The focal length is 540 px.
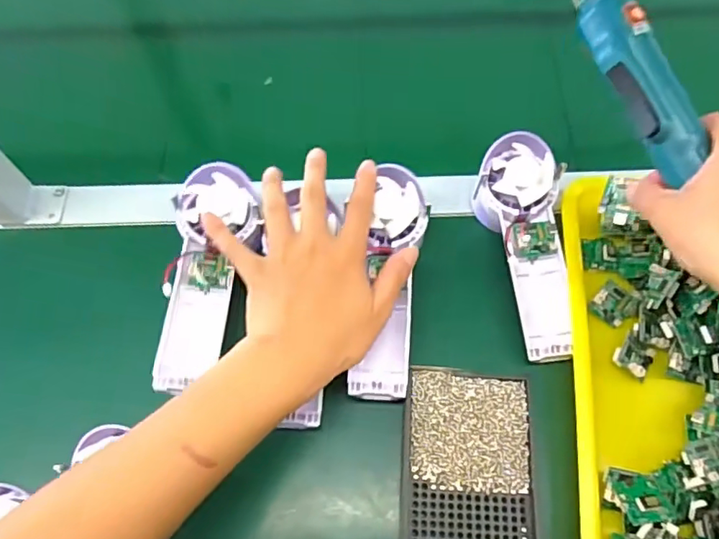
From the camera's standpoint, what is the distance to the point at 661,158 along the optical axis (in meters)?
0.352

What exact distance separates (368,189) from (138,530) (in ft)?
0.881

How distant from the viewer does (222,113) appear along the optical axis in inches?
41.51

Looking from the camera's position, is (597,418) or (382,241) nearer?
(597,418)

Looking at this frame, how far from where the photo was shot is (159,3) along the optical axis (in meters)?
0.785

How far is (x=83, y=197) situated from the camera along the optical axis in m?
0.480

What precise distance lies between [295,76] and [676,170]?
741mm

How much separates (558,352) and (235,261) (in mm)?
244

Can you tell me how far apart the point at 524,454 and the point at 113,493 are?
0.832 feet

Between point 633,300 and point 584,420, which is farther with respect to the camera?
point 633,300

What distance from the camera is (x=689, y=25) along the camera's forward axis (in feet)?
3.370

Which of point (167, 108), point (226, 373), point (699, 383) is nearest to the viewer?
point (226, 373)

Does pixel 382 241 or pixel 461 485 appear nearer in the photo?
pixel 461 485

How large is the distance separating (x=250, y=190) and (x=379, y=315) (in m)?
0.150

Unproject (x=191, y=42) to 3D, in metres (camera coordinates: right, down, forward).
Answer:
(-0.256, -0.342, 0.859)

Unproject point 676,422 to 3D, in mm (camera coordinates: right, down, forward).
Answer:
(226, 110, 375)

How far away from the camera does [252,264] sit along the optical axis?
1.256ft

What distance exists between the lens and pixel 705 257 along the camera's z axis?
31.0 centimetres

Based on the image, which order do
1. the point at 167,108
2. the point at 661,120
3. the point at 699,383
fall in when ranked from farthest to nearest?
1. the point at 167,108
2. the point at 699,383
3. the point at 661,120

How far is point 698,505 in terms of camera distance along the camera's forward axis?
0.324 meters

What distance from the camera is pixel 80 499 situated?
9.49 inches

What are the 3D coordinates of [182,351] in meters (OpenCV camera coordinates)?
(-0.128, 0.061, 0.388)

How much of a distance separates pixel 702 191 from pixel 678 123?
4.7 centimetres
